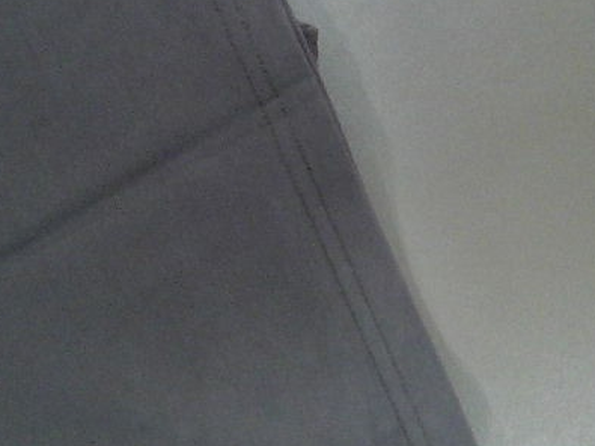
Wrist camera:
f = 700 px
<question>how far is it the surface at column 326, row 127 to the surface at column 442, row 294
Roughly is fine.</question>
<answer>67 mm</answer>
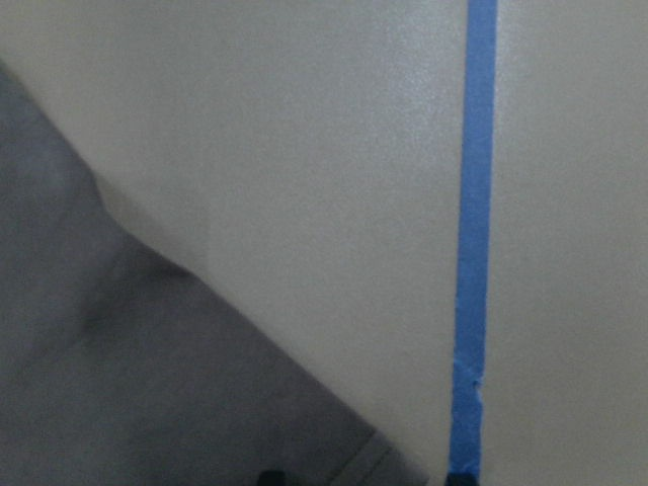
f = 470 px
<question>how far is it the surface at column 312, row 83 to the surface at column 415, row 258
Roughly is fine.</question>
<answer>69 mm</answer>
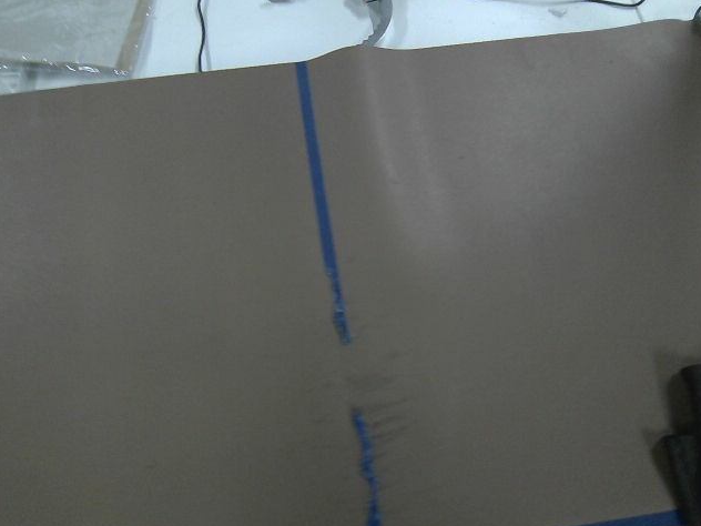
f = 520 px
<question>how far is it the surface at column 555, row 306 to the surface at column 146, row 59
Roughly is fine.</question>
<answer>517 mm</answer>
